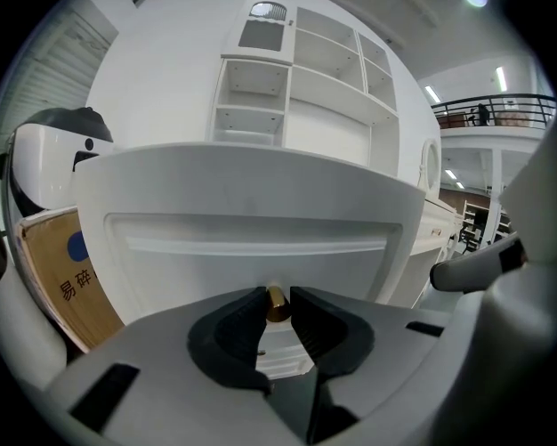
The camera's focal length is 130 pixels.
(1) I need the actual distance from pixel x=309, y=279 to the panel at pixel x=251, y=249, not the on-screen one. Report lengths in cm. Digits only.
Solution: 5.7
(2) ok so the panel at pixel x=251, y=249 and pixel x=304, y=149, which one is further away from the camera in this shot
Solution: pixel x=304, y=149
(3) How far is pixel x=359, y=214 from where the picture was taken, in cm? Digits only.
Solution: 10.4
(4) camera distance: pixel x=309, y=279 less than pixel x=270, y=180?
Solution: Nope.
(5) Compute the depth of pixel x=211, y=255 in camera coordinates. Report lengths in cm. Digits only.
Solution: 9.7
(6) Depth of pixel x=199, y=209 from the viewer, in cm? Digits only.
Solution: 8.7
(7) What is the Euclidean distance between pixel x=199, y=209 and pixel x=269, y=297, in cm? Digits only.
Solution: 8.4
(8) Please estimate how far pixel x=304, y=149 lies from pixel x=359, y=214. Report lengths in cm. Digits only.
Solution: 72.7
